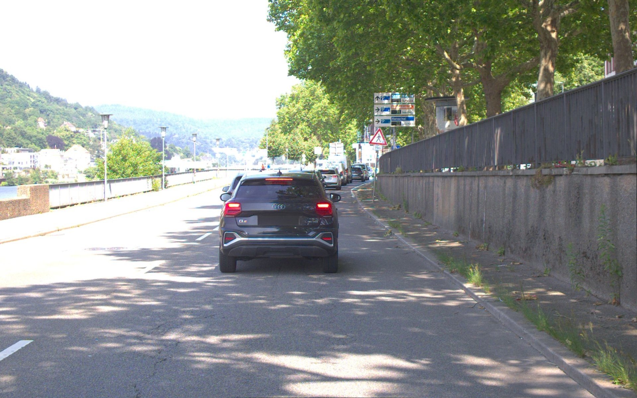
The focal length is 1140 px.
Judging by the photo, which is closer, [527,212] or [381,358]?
[381,358]

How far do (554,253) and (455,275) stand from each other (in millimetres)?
1586

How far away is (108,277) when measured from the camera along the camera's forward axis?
1632 cm

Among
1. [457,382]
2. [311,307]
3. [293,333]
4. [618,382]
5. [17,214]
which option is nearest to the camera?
[618,382]

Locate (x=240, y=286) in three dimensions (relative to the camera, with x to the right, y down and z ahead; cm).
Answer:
(-101, 120, 1500)

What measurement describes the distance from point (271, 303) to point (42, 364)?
443 centimetres

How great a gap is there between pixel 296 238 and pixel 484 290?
10.8 feet

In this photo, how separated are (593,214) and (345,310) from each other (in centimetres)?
318

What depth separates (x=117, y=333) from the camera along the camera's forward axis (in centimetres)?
1067

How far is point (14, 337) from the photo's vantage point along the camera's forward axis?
10.4m

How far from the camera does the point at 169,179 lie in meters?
73.7

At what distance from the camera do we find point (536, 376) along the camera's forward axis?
8650mm

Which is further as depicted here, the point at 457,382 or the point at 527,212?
the point at 527,212

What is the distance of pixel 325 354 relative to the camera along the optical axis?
957cm

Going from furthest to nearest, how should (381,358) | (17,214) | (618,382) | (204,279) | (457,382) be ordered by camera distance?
(17,214), (204,279), (381,358), (457,382), (618,382)

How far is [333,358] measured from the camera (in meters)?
9.37

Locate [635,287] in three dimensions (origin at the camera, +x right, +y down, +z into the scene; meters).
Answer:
(3.24, 0.94, 11.54)

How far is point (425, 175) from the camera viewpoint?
115 feet

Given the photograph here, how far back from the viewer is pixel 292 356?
9.47 meters

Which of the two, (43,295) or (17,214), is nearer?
(43,295)

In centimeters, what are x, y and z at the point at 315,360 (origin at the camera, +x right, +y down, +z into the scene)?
(0, 136, 938)

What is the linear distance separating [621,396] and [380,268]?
10.6 m

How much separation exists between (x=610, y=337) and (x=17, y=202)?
30.1m
